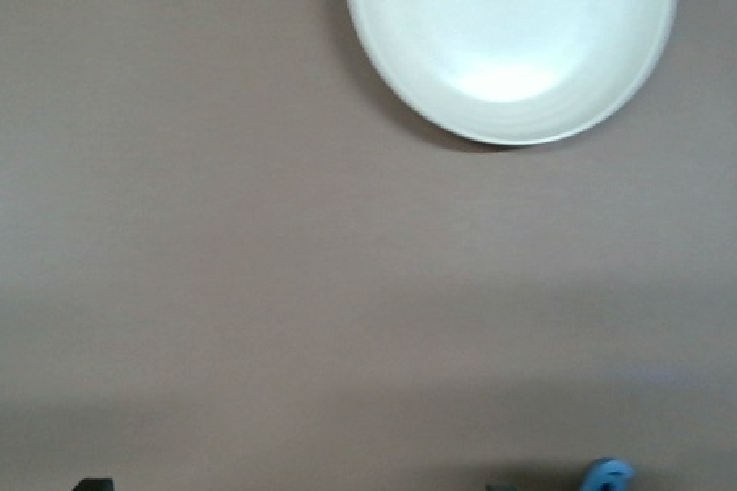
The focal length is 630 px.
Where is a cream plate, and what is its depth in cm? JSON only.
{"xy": [513, 5], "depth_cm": 38.7}
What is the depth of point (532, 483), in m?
0.408
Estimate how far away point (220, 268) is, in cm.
37.8
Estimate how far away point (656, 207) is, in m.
0.410
